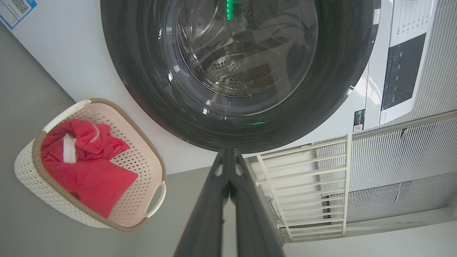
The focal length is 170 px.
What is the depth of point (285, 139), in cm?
42.8
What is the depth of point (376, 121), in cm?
39.0
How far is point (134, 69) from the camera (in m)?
0.364
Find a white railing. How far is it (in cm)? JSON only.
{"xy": [307, 186], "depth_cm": 180.4}
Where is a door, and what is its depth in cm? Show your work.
Pixel: (342, 89)
Edges: (119, 76), (359, 76)
Size in the image = 359 − 119 = 240 px
Real size ≈ 48.0 cm
Distance from the camera = focal length × real size / size in the image = 170 × 48.0 / 240 = 34.0 cm
